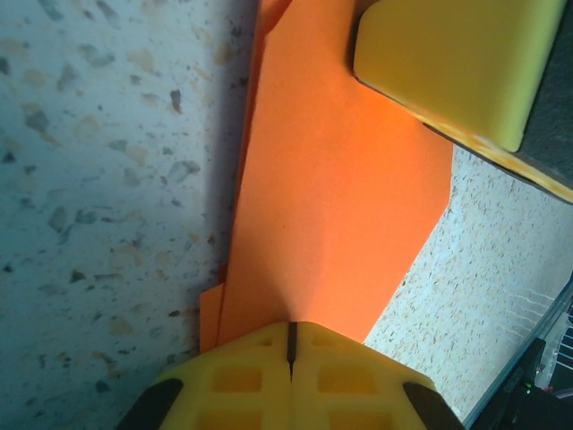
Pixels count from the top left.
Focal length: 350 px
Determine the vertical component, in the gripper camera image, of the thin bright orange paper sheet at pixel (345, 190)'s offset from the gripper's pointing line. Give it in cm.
3.7 cm up relative to the gripper axis.
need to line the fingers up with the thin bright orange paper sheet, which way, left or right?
For the thin bright orange paper sheet, it's right.
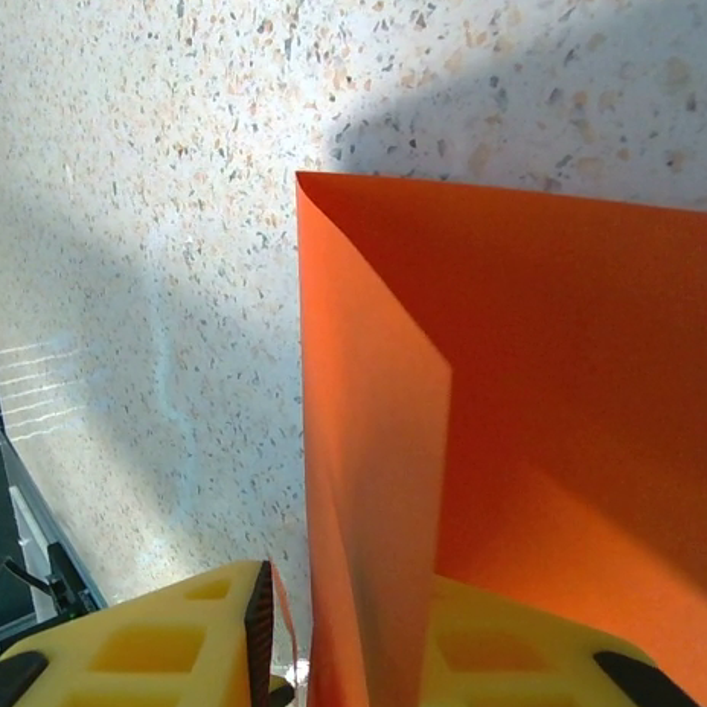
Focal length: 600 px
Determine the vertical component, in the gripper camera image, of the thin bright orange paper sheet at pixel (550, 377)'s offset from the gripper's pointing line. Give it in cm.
2.8 cm up relative to the gripper axis.
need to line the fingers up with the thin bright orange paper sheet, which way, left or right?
For the thin bright orange paper sheet, it's right.
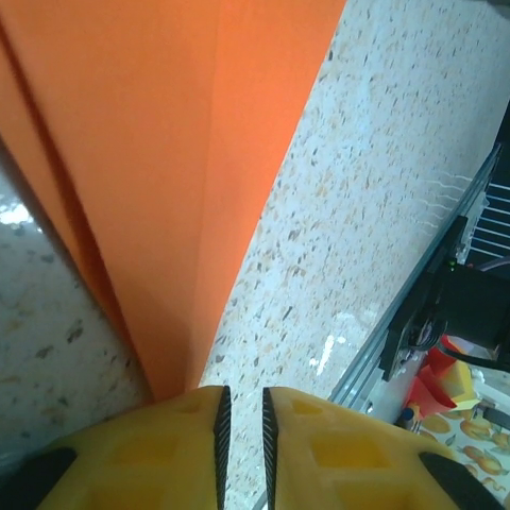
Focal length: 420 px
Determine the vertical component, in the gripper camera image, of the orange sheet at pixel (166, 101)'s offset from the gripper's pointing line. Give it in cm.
6.6 cm up relative to the gripper axis.
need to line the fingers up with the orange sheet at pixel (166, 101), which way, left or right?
For the orange sheet at pixel (166, 101), it's left.
